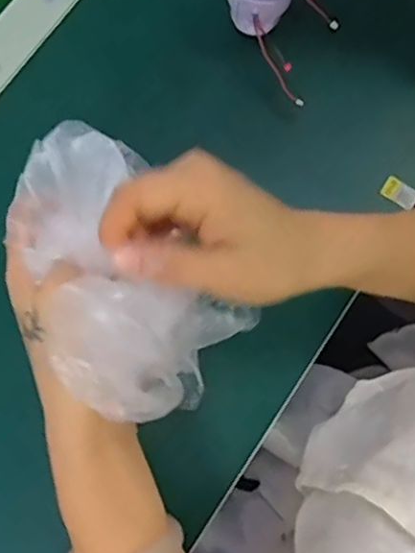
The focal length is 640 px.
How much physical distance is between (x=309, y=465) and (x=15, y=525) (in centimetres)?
20.5

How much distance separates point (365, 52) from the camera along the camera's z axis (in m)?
0.478

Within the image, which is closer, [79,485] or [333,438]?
[79,485]

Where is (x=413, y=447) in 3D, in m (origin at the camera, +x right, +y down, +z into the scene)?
(0.088, 0.073, 0.283)

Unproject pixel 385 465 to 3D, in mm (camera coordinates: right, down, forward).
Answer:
(78, 83, 290)

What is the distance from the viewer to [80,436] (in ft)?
1.016

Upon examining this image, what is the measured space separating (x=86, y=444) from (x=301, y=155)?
303 millimetres

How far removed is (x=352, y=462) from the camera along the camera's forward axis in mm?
321

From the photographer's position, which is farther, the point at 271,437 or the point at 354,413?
the point at 271,437

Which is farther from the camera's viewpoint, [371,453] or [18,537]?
[18,537]

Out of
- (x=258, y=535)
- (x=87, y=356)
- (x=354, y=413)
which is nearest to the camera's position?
(x=87, y=356)

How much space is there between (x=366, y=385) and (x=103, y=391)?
0.709ft

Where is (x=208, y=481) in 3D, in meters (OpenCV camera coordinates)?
(0.000, 0.134, 0.427)

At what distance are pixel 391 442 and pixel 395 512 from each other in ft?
0.130

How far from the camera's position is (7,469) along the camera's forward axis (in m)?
0.444

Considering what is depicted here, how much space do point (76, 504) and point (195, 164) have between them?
173mm

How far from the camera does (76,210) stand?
311 millimetres

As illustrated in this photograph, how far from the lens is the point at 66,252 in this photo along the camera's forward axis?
12.18 inches

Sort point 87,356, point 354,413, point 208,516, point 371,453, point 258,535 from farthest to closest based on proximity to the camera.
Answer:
point 258,535 → point 208,516 → point 354,413 → point 371,453 → point 87,356

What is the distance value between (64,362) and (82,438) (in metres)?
0.062

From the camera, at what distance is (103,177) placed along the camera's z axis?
321 millimetres

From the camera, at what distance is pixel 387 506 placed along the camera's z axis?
272 mm

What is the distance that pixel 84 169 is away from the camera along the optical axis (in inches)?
12.52
